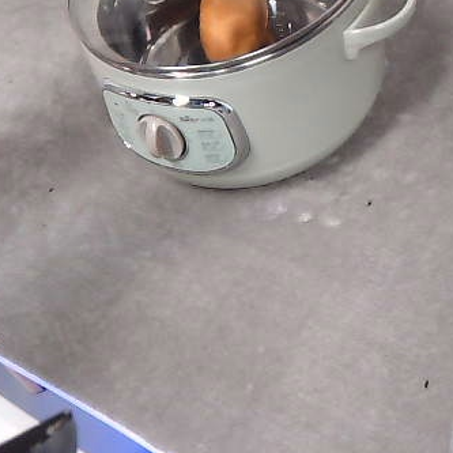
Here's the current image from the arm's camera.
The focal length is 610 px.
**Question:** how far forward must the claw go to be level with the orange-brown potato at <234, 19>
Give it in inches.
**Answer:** I'd say 17.0 in.

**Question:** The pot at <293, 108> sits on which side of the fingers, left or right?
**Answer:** Right, as far as I can tell.

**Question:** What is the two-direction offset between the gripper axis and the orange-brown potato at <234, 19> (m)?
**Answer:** You'd move 0.032 m to the left and 0.111 m up.

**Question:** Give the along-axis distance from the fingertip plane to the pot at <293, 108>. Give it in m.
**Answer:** 0.363 m forward.

